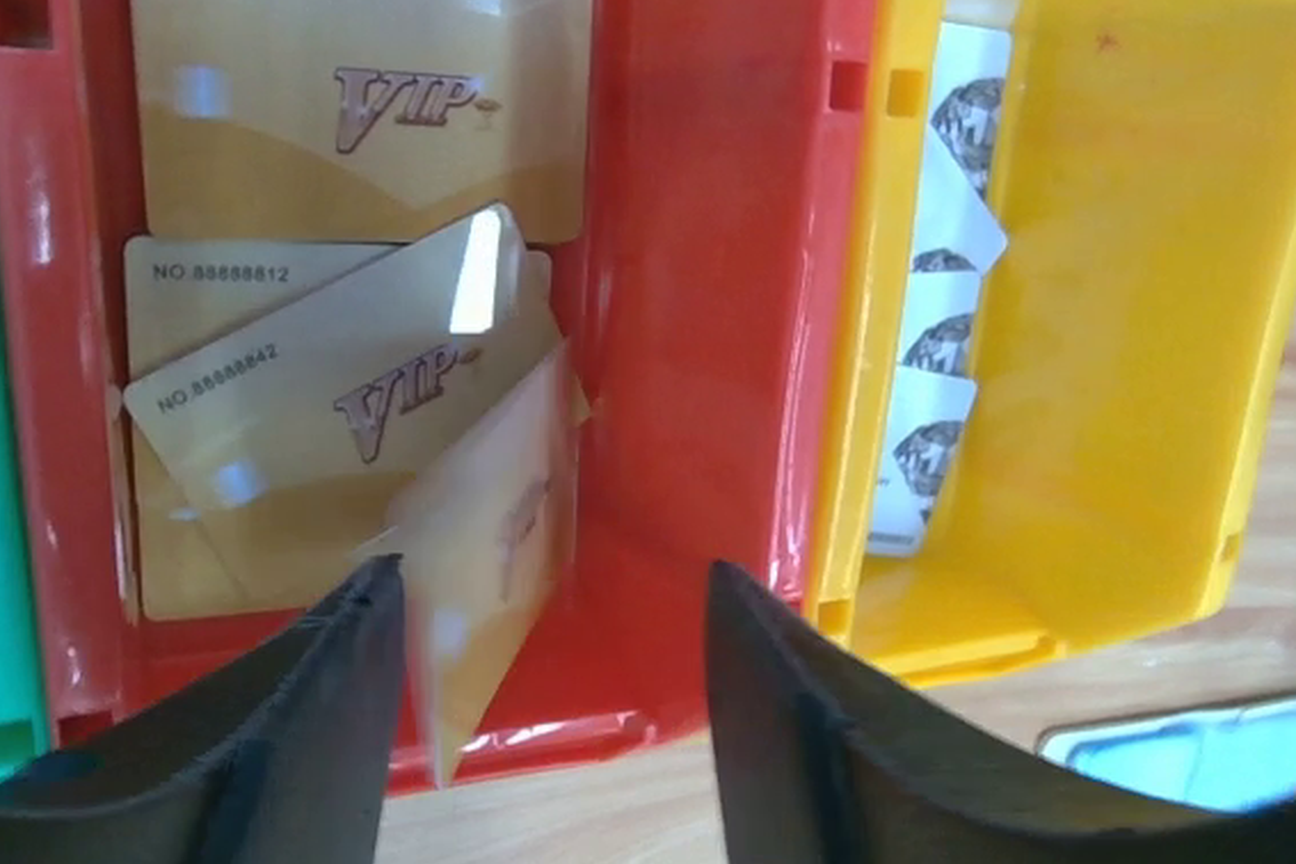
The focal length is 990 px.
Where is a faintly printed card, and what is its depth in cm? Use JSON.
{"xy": [931, 405], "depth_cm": 26.9}
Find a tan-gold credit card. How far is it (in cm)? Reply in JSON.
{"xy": [364, 74], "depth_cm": 18.8}
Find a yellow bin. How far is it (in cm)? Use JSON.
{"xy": [1194, 19], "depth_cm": 20.8}
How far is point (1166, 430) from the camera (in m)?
0.226
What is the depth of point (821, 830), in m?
0.080
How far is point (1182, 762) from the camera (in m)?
0.369
